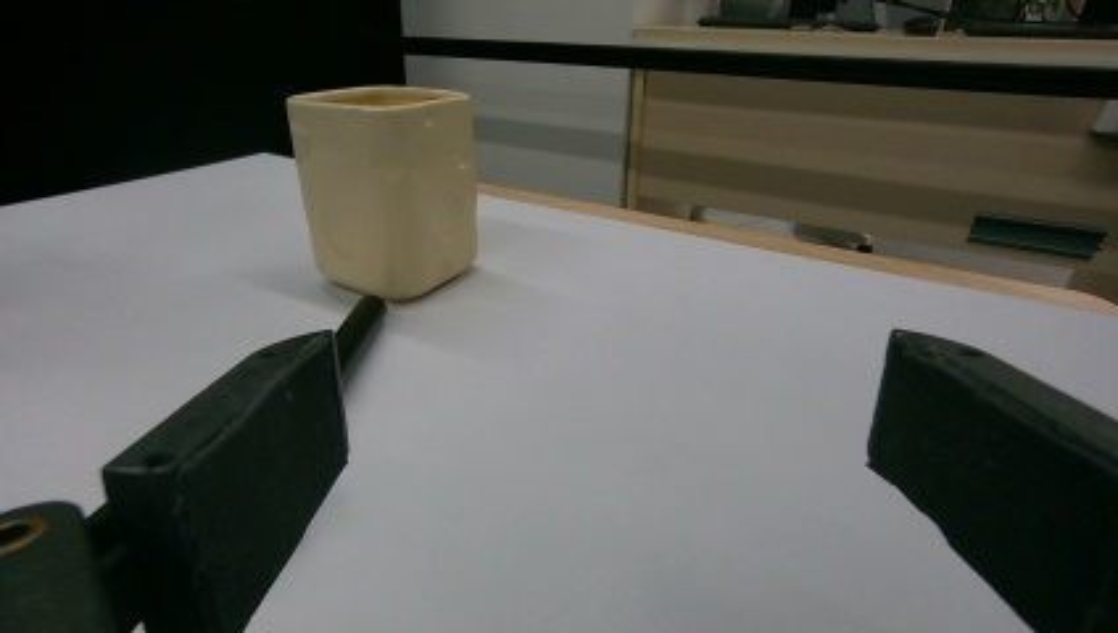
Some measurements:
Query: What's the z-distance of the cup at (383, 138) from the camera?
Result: Depth: 11.2 in.
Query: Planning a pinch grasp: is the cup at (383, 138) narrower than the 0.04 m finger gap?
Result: No
